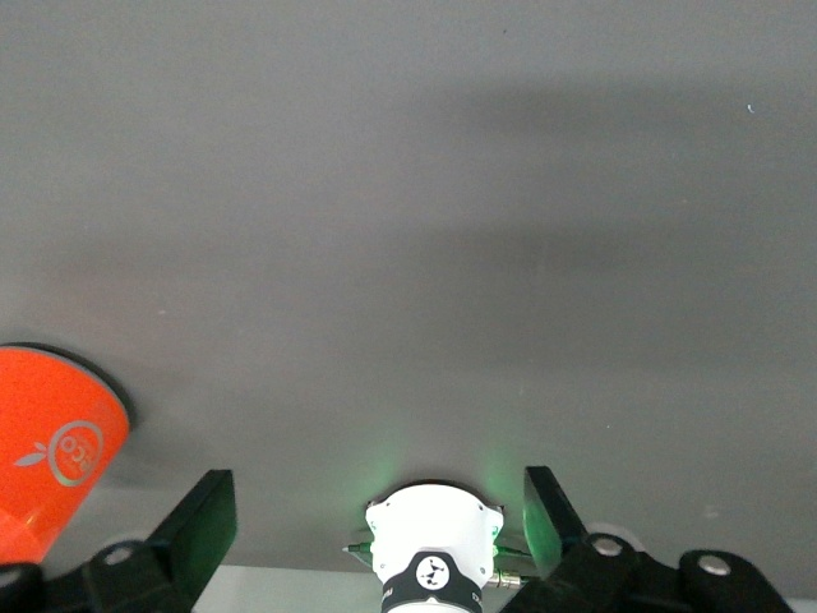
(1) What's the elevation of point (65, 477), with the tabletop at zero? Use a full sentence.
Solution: Point (65, 477) is 4.6 inches above the tabletop.
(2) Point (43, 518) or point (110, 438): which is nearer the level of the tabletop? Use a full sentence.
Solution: Of point (43, 518) and point (110, 438), point (110, 438) is lower.
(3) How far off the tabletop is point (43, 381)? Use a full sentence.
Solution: Point (43, 381) is 1.9 inches above the tabletop.
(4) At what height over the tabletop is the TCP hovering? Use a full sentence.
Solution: The tool tip's height over the tabletop is 11.8 inches.
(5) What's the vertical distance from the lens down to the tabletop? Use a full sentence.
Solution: The lens's height over the tabletop is 15.6 inches.
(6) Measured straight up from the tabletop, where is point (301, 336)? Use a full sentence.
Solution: Relative to the tabletop, the height of point (301, 336) is 0.0 inches.
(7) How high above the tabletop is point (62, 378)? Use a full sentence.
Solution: Measured up from the tabletop, point (62, 378) is at 1.4 inches.
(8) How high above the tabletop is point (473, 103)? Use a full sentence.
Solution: Relative to the tabletop, the height of point (473, 103) is 0.0 inches.
